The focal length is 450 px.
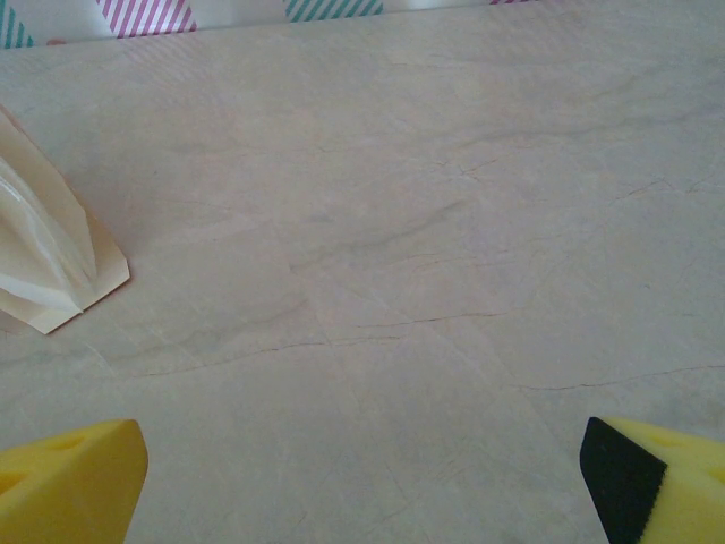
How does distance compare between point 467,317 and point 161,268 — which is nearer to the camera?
point 467,317

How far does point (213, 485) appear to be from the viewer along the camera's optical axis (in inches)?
6.14

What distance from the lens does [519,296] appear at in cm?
19.1

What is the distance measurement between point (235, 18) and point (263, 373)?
364 mm

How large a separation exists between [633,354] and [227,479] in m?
0.16

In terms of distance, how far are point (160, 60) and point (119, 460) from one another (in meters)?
0.39

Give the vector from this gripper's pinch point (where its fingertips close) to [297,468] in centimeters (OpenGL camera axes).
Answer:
(-2.3, -3.4, -6.4)

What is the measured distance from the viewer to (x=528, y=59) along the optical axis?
31.2 centimetres

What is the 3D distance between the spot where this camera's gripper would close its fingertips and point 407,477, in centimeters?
6.9

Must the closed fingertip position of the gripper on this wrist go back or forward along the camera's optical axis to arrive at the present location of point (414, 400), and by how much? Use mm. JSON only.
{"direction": "forward", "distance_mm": 75}

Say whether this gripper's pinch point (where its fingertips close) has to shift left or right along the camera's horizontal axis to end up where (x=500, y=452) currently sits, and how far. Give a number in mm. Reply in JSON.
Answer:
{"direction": "right", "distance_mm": 48}

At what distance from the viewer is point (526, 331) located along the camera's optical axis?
18.0 cm

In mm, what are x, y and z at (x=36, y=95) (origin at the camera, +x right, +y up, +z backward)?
(-266, 148, -366)

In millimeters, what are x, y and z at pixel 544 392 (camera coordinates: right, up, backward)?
(69, -44, -163)

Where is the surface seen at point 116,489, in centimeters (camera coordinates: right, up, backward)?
(-4.6, -4.1, -8.4)

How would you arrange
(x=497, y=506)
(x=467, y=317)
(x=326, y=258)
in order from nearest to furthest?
(x=497, y=506) → (x=467, y=317) → (x=326, y=258)

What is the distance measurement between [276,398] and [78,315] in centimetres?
11.3

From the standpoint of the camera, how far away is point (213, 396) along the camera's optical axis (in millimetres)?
178

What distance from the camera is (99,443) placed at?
0.259 feet

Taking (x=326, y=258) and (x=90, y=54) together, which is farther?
(x=90, y=54)

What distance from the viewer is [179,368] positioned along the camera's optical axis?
18.6 cm

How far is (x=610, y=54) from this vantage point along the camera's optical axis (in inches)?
12.01

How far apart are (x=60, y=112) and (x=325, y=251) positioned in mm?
272

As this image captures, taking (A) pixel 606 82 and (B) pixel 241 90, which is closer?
(A) pixel 606 82

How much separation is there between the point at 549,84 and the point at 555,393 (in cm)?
21.8

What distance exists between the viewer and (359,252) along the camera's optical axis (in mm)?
217

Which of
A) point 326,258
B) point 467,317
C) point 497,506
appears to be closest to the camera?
point 497,506
